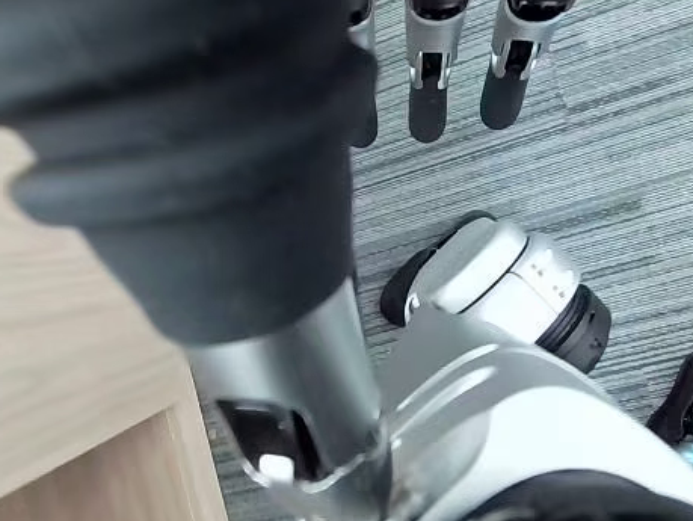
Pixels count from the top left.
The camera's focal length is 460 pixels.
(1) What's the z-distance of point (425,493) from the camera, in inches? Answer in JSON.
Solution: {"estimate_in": 3.6}
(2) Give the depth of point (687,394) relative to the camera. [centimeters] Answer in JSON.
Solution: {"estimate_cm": 49.7}
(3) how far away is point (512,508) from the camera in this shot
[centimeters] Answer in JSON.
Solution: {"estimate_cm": 8.1}
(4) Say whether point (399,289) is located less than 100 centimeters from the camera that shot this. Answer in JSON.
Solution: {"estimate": true}
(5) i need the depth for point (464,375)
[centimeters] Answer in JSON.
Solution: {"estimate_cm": 12.3}
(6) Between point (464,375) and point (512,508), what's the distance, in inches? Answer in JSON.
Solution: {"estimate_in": 1.7}
